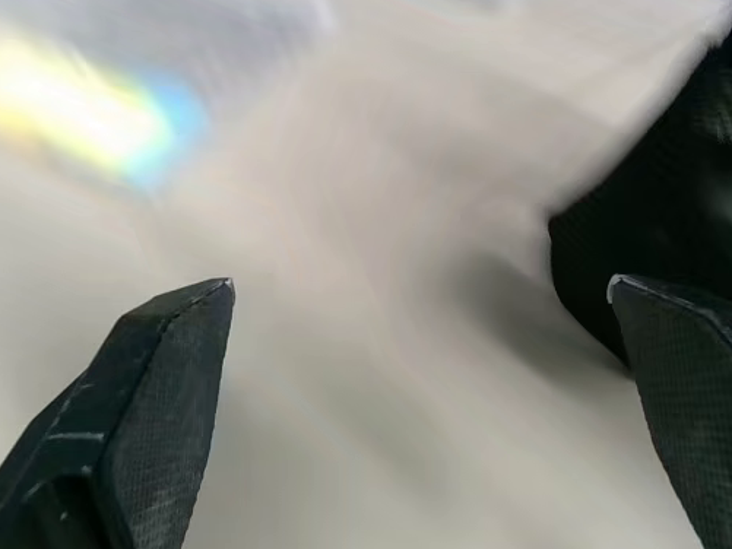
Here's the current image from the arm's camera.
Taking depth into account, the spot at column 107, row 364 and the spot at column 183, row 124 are 29.8 cm apart.
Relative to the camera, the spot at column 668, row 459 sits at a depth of 8.6 cm.
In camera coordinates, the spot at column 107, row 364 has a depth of 6.8 cm.
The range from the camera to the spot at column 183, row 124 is 33.8 cm.
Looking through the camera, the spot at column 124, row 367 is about 6.7 cm away.
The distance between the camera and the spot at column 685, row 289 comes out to 9.0 cm.
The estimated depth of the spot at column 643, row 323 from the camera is 9.2 cm.
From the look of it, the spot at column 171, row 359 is 7.4 cm from the camera.
